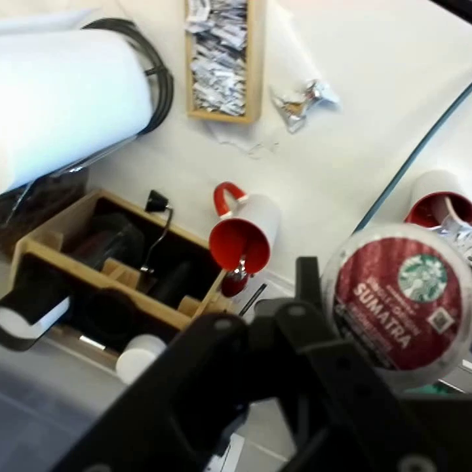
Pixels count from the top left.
Edge to edge, how wide is the white mug @ (x=242, y=236), in inches?
3.3
